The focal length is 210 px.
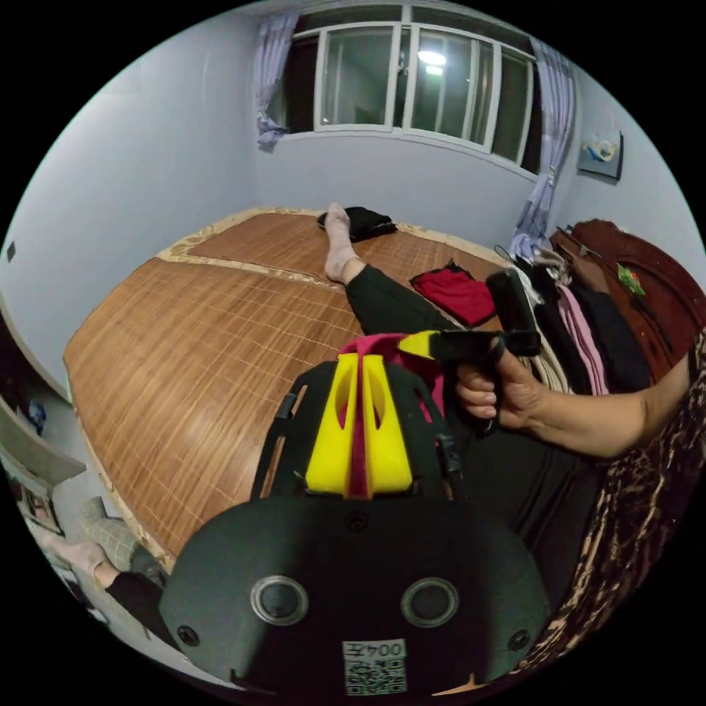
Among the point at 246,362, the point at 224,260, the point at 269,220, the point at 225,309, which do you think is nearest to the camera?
the point at 246,362

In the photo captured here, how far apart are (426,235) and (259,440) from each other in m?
1.93

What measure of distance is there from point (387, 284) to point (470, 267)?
1.05 m

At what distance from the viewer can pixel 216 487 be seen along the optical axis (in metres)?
0.42

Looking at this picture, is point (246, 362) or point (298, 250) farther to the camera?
point (298, 250)

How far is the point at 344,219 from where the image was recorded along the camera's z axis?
0.89 metres

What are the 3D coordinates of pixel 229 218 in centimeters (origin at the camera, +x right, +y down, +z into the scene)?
(-137.0, -152.8, 169.5)

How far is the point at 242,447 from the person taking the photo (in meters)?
0.50

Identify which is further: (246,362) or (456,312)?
(456,312)

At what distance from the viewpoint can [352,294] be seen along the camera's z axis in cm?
83.0

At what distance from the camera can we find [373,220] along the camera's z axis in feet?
4.52

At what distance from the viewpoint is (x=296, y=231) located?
142.0 cm

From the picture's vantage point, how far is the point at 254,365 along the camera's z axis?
669 mm

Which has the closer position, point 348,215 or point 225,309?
point 225,309

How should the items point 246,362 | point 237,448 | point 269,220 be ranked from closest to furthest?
1. point 237,448
2. point 246,362
3. point 269,220

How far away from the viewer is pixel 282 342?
2.428 feet

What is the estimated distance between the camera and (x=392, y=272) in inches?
44.48

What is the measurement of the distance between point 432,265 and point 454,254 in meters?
0.40

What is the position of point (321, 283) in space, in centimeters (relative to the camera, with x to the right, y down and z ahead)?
(-16.8, -37.6, 97.9)

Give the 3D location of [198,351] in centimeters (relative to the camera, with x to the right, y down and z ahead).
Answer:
(-62.5, -3.3, 68.3)

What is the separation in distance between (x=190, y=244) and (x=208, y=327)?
4.481 ft

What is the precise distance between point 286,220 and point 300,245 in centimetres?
70.9

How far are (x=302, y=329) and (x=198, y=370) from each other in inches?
16.87
